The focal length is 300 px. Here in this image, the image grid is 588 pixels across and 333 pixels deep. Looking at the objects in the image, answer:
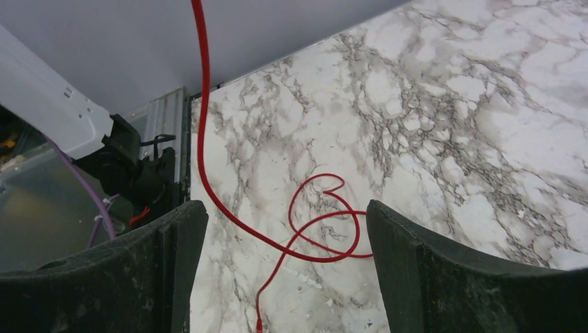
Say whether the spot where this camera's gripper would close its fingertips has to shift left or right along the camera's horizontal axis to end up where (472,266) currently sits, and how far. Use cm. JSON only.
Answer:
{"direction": "right", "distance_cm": 4.5}

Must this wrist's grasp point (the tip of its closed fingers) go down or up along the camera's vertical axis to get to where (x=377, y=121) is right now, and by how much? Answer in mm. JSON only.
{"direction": "up", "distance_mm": 89}

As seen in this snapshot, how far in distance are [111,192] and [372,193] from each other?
37.5 centimetres

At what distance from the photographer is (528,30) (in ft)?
1.483

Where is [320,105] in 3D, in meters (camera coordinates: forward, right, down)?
(0.512, 0.043, -0.108)

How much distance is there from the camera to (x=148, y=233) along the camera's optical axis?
3.83 inches

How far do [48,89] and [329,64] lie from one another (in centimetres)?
42.8

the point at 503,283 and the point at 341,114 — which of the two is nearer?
the point at 503,283

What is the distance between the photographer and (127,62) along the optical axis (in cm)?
62.9

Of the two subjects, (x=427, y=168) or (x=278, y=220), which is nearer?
(x=427, y=168)

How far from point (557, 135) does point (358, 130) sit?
238mm

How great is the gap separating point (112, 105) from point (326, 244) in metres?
0.617

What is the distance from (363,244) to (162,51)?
56.0cm

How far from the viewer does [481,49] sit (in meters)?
0.461

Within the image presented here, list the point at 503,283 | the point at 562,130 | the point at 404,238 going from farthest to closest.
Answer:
the point at 562,130, the point at 404,238, the point at 503,283

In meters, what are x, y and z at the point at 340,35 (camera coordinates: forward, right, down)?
(0.613, 0.091, -0.273)

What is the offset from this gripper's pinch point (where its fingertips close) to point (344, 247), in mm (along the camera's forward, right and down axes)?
(209, 63, 75)

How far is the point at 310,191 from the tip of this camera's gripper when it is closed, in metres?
0.272

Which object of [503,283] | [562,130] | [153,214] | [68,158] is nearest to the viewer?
[503,283]

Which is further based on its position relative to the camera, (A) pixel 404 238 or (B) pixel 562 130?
(B) pixel 562 130

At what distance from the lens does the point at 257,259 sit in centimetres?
38.7

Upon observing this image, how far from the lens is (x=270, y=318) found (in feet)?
1.116

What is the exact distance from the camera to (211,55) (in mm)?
650

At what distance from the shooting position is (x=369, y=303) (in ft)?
1.032

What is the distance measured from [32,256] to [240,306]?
0.451 metres

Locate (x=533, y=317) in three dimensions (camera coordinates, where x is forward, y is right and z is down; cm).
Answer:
(4.8, 3.8, 2.4)

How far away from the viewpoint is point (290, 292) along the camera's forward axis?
1.145ft
